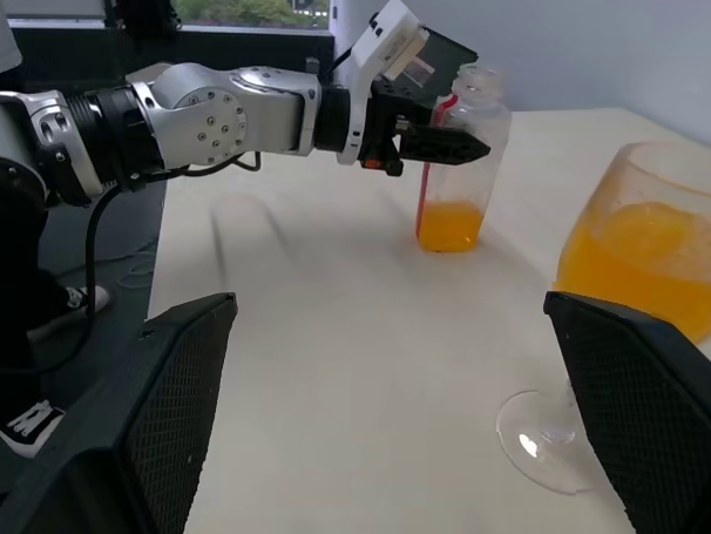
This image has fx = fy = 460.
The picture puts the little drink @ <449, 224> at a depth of 40.9 centimeters.
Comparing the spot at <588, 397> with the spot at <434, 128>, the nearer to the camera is the spot at <588, 397>.
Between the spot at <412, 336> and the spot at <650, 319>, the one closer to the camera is the spot at <650, 319>.
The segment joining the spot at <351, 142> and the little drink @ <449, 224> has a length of 11.6 centimeters.
